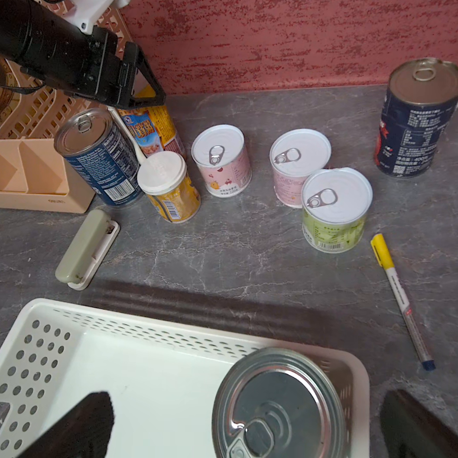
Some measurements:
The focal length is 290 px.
Should the arm shift up or down, in the image from its camera, to be aimed at the metal-topped can at 280,435?

down

do i go right to grab the metal-topped can at 280,435?

yes

Would the gripper have to move left or right to meet the dark tomato can at 92,142?

left

gripper cam: up or down to line up with the dark tomato can at 92,142?

up

Test item: indicate whether the pen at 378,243 is located left or right of the gripper.

right

